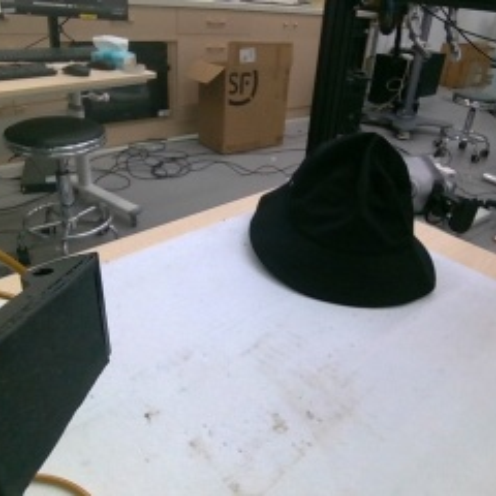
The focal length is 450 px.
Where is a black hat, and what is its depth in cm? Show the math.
Position in the image: (337, 244)
Opposite edges: (255, 251), (413, 209)
Size in pixels = √((413 - 255)² + (251 - 209)²) = 163 px
Real size ≈ 22.1 cm
Distance from the camera = focal length × real size / size in pixels = 450 × 22.1 / 163 = 61.0 cm
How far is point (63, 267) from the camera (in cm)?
8.0
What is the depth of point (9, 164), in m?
2.36
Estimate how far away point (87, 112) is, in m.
2.59
